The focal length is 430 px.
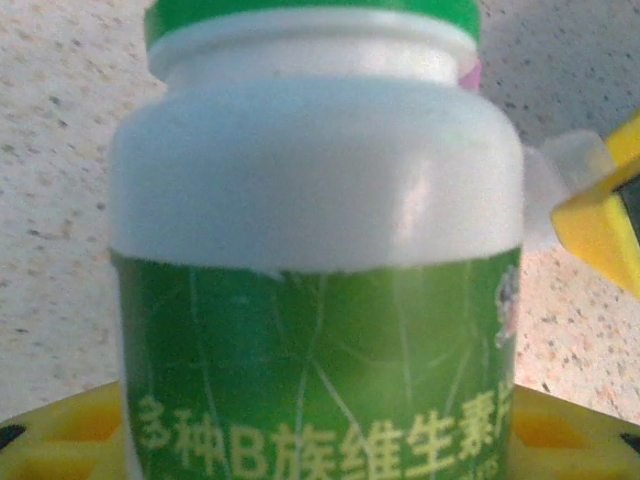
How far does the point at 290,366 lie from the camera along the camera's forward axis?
42 mm

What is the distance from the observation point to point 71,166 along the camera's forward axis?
167 millimetres

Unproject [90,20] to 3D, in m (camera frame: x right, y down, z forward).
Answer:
(-0.103, -0.099, 0.187)

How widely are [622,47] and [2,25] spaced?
0.298m

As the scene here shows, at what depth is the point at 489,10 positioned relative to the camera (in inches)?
8.49

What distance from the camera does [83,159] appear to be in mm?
169

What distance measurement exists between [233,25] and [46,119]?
0.544 ft

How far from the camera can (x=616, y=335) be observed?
0.572ft

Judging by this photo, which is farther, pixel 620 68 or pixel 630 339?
pixel 620 68

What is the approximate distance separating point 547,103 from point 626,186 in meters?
0.110

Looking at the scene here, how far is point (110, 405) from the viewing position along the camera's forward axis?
69 millimetres

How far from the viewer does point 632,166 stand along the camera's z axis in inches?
4.71

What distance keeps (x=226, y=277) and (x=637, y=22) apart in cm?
28.1

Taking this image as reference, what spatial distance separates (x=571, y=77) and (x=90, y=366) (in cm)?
24.7

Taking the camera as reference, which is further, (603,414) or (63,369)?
(63,369)

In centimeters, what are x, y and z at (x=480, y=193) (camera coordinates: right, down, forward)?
(1.8, -0.5, 4.7)

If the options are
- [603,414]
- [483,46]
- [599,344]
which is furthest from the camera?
[483,46]

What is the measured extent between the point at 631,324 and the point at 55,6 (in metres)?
0.285

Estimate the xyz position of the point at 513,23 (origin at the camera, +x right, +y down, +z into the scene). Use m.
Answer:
(0.098, -0.110, 0.215)

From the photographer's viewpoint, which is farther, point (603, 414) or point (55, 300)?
point (55, 300)

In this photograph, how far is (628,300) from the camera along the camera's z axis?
17.9cm

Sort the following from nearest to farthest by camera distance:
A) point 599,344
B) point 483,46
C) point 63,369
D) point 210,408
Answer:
point 210,408, point 63,369, point 599,344, point 483,46

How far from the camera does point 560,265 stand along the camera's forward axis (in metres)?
0.180
